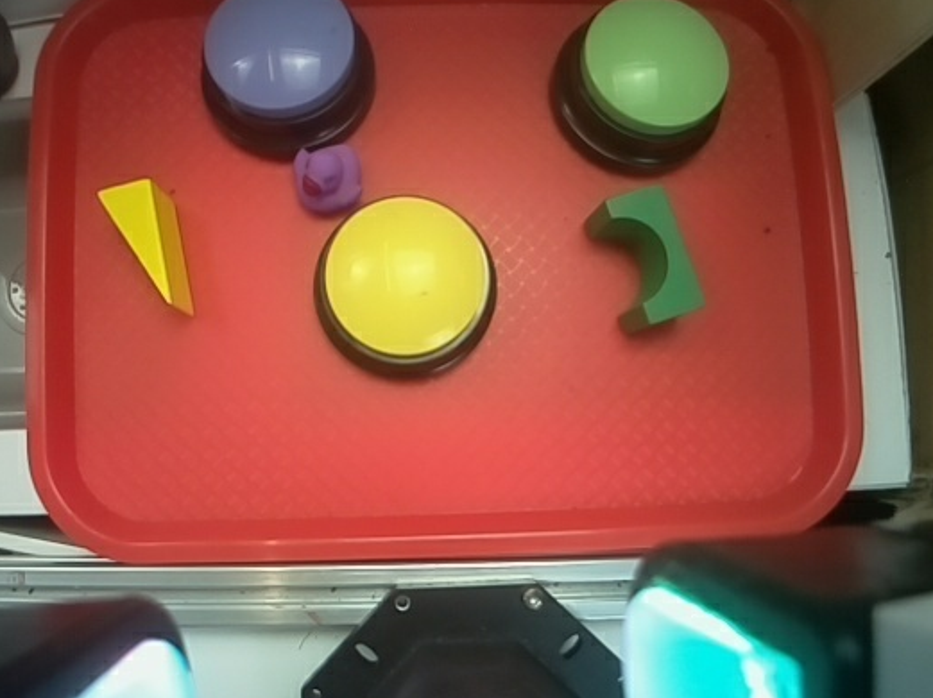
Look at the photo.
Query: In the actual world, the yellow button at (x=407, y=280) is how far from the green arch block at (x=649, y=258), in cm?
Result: 11.9 centimetres
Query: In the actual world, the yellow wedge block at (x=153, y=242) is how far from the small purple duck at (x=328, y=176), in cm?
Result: 8.5 centimetres
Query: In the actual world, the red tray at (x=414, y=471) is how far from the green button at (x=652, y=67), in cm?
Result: 22.2 centimetres
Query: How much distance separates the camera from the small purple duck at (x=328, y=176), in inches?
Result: 10.6 inches
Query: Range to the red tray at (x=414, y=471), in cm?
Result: 28.8 centimetres
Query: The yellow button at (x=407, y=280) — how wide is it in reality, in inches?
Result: 3.2 inches
